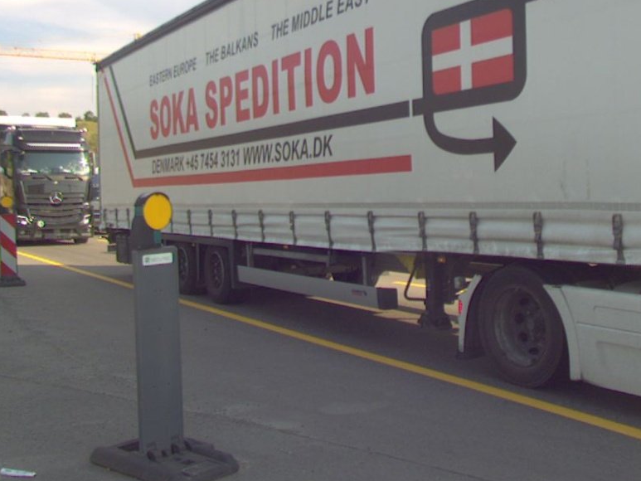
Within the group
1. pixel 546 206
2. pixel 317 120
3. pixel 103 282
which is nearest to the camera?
pixel 546 206

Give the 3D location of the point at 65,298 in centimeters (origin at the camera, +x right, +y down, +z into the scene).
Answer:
(-389, 86, 1274)

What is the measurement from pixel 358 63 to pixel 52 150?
19.9 m

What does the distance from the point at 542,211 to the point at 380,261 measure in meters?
2.88

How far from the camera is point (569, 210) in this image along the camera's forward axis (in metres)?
5.60

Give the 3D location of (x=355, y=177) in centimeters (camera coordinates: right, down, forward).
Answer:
(33, -58, 787)

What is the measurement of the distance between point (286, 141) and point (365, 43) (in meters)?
1.80

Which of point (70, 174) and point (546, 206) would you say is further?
point (70, 174)

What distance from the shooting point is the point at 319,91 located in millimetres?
8331

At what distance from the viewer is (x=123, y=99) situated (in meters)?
14.3

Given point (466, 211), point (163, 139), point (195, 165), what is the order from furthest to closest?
point (163, 139) → point (195, 165) → point (466, 211)

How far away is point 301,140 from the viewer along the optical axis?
8.72 metres

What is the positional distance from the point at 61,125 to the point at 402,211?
23.2 m

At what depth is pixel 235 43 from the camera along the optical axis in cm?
1006

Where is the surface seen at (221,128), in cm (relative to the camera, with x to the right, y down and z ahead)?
(-126, -140, 1054)

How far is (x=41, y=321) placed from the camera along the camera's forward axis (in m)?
10.5

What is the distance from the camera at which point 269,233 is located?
31.6 ft

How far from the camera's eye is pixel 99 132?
1570 cm

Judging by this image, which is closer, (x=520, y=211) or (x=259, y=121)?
(x=520, y=211)

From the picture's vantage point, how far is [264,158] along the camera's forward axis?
31.3ft

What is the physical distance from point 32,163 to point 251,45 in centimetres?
1954

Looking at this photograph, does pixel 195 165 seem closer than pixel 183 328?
No

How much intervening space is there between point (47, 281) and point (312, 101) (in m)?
9.00
